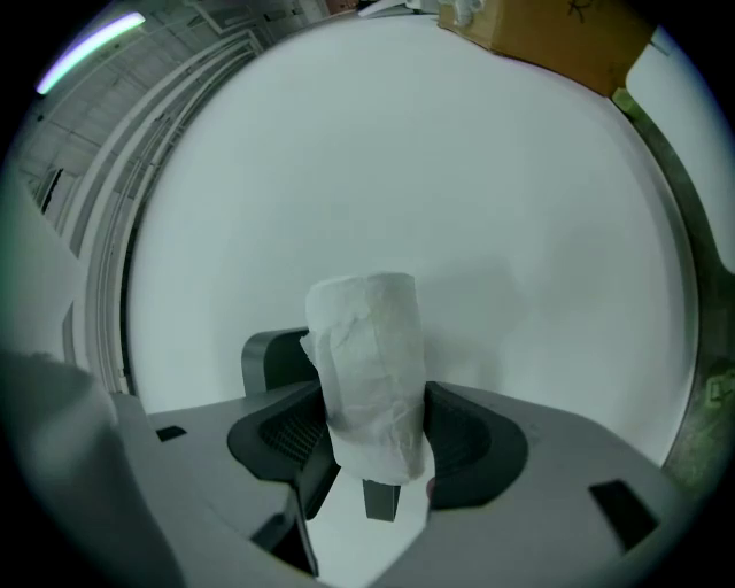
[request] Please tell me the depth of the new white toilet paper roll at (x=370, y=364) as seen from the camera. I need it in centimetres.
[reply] Depth: 7.3 centimetres.
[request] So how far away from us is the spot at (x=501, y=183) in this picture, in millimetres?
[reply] I'd estimate 165 millimetres.
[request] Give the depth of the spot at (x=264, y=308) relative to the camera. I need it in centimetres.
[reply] Maybe 20.8 centimetres.
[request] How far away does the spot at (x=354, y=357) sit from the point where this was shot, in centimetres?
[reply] 7.4 centimetres or so.
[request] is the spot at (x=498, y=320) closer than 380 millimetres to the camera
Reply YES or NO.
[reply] YES
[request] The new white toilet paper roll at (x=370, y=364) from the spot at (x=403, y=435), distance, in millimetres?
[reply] That's roughly 45 millimetres.
